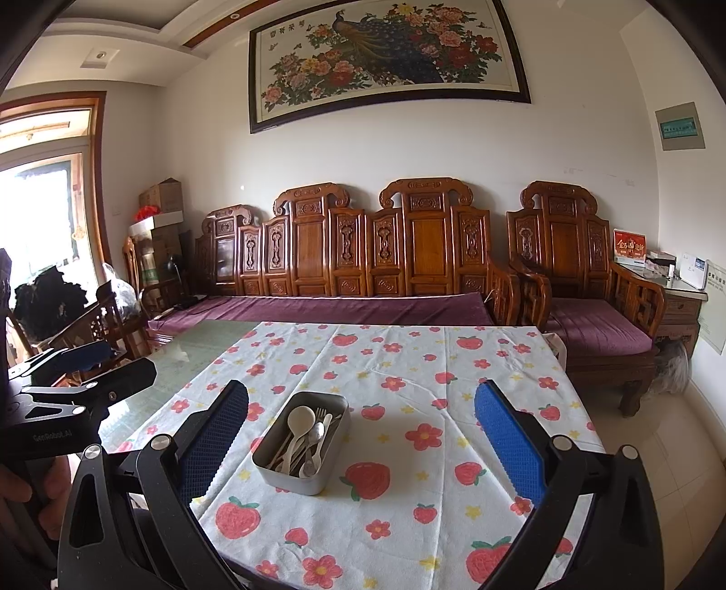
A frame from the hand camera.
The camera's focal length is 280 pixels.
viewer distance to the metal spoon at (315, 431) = 47.6 cm
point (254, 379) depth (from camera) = 69.4 cm
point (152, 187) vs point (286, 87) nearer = point (286, 87)
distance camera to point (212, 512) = 31.5 cm
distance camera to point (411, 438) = 47.4 cm
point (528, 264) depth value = 132.0 cm
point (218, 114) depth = 156.6 cm
